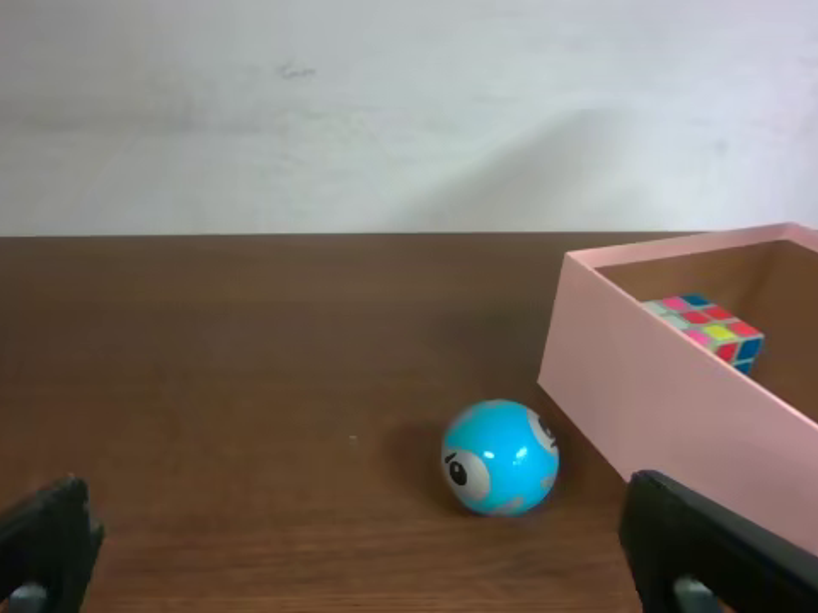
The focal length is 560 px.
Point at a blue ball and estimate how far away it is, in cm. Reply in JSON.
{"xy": [501, 453], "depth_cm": 26.5}
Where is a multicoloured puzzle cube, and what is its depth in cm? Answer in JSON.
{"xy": [709, 324], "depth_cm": 35.2}
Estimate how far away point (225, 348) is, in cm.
42.6
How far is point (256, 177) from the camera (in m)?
0.592
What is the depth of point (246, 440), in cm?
34.2
